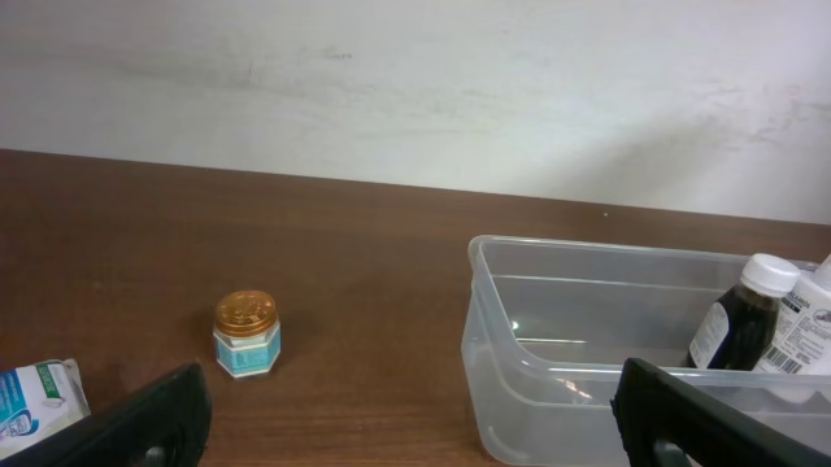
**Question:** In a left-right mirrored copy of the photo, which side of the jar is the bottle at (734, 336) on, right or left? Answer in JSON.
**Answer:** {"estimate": "left"}

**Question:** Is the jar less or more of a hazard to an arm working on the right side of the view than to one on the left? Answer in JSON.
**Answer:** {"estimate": "less"}

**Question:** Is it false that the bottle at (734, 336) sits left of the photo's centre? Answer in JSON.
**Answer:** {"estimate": "yes"}

